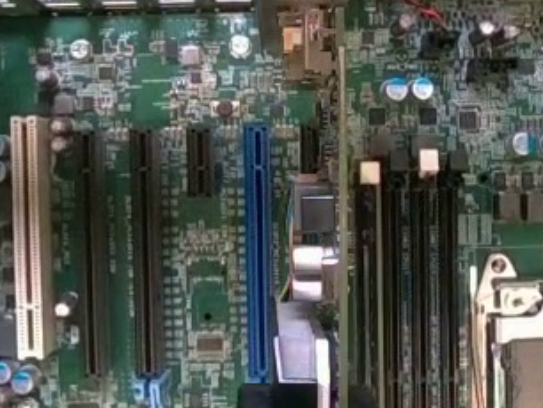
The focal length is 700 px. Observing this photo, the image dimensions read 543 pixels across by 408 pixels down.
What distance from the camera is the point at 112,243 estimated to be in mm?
255

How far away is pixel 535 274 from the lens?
0.26m

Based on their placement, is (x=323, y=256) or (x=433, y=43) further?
(x=433, y=43)

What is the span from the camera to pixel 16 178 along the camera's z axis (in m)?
0.24

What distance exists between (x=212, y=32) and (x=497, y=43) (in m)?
0.10

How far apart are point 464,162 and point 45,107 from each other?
149 millimetres

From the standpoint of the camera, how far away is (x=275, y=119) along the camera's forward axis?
10.01 inches

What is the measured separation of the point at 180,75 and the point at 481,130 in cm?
11.1

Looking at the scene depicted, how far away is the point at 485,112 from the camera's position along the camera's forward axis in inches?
10.07

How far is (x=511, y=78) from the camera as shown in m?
0.26

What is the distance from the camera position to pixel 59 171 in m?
0.25

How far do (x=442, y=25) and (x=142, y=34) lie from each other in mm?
105

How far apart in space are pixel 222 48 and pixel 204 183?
49 mm

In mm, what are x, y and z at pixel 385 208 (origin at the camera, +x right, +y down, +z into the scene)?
(41, 1, 253)

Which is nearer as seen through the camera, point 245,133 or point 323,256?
point 323,256

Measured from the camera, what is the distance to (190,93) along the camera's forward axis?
254 mm

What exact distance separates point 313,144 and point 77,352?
115mm

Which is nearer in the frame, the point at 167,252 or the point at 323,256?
the point at 323,256

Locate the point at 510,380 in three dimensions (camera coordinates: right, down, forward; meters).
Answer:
(0.087, 0.064, 0.259)

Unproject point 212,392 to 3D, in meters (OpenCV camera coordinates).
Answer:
(-0.022, 0.069, 0.259)

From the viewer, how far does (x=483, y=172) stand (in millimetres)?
257
